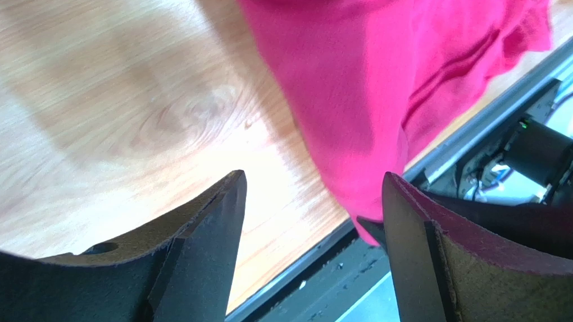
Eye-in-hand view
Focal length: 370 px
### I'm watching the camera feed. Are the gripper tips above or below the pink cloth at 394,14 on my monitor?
In the shot, the gripper tips are below the pink cloth at 394,14.

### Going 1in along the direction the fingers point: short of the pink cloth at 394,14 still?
yes

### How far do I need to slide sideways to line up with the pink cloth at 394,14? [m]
0.033m right, approximately.

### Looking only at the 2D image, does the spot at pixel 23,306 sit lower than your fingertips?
Yes.

